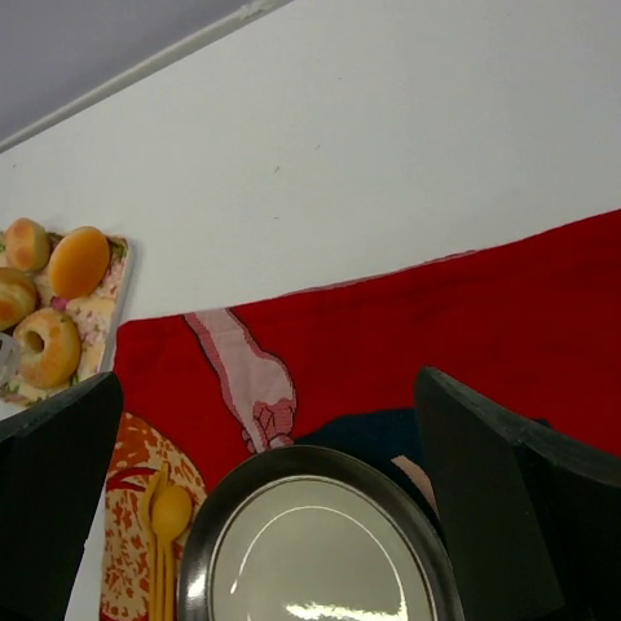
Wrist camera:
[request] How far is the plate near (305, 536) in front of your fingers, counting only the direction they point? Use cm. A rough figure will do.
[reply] 3
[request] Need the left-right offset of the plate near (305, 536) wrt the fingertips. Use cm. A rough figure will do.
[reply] right 2
